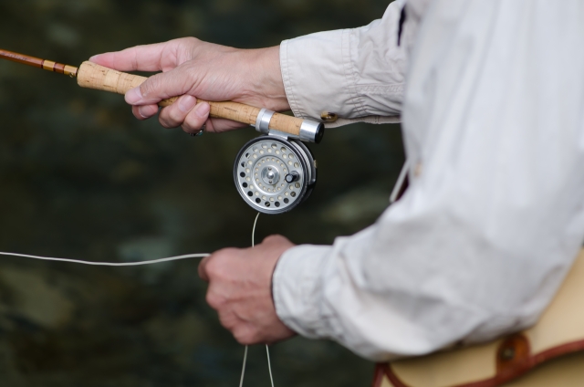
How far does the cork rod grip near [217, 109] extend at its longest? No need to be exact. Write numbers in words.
Twenty-six centimetres
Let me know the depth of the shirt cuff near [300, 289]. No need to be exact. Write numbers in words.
Eighty-five centimetres
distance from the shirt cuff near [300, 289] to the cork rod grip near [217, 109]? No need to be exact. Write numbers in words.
Thirty-three centimetres
